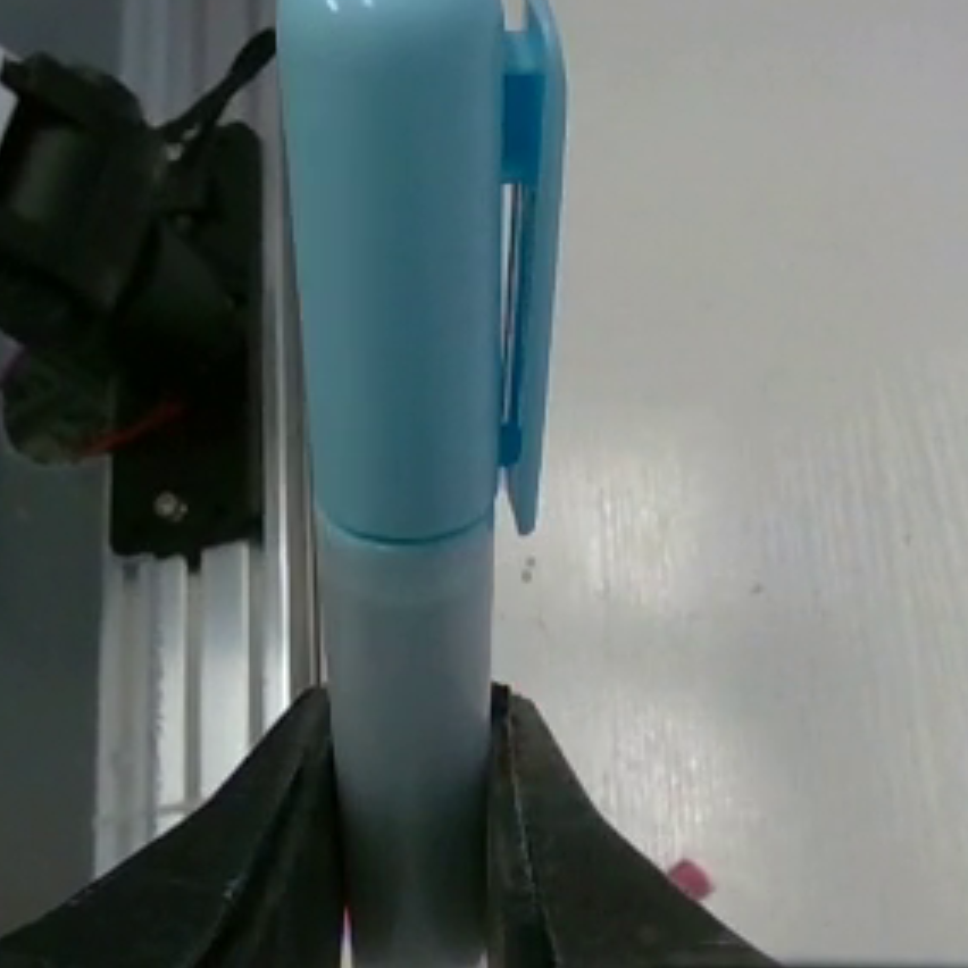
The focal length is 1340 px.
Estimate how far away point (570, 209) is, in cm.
53.0
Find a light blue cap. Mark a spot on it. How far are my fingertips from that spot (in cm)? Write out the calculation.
Where the fingertips would meet: at (418, 725), depth ≈ 14.9 cm
Light blue cap: at (420, 107), depth ≈ 8.0 cm
Forward = object depth - fingertip depth = 8.0 - 14.9 = -6.9 cm
Right of the fingertips ≈ 0.3 cm
Down from the fingertips ≈ -4.6 cm
Straight-line distance = √(forward² + right² + down²) = √((-6.9)² + 0.3² + (-4.6)²) = 8.3 cm
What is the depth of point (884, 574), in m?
0.436
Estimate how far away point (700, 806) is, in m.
0.436
